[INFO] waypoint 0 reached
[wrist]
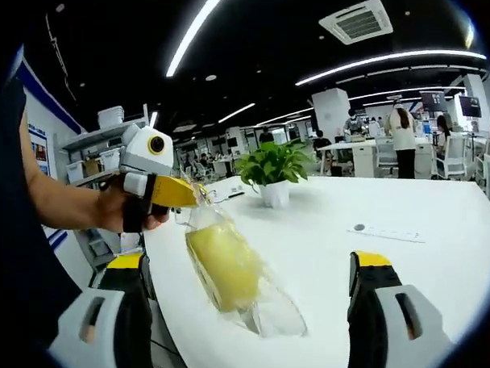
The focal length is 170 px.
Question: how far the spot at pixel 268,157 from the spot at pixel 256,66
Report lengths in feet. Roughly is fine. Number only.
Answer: 11

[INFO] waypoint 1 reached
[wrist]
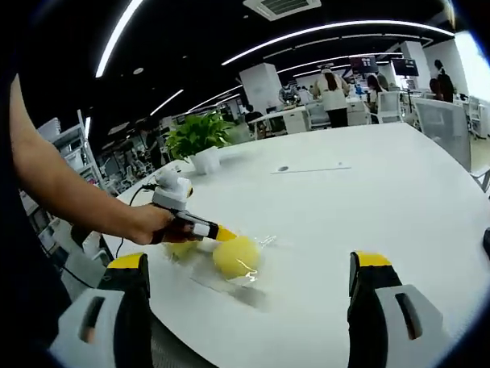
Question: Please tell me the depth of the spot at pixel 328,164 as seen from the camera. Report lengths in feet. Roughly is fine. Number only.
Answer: 2

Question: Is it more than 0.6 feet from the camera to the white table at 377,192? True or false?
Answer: True

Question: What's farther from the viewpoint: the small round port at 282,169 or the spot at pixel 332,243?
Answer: small round port at 282,169

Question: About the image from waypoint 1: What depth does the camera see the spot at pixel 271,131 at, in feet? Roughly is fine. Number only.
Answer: 14

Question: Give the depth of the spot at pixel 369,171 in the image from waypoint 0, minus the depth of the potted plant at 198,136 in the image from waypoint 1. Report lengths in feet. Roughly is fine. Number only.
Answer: 6

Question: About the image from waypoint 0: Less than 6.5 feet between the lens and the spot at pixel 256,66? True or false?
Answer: False

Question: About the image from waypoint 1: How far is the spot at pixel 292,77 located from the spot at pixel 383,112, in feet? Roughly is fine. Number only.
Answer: 17

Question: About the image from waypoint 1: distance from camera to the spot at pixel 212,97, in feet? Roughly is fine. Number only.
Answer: 18

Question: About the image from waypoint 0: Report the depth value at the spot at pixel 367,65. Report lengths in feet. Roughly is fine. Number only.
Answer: 9

